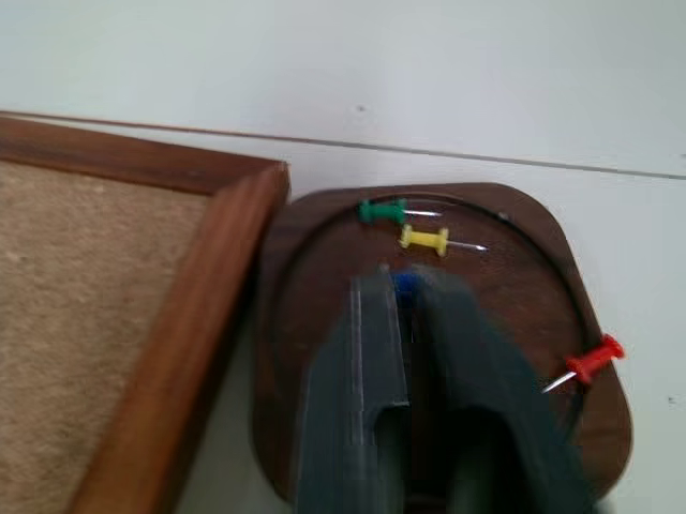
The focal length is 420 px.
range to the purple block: Not visible
distance from camera to the blue pushpin: 9 cm
pixel [185, 124] → the red pushpin at [592, 360] length: 16 cm
est. distance pixel [324, 153] to the yellow pushpin at [427, 239]: 5 cm
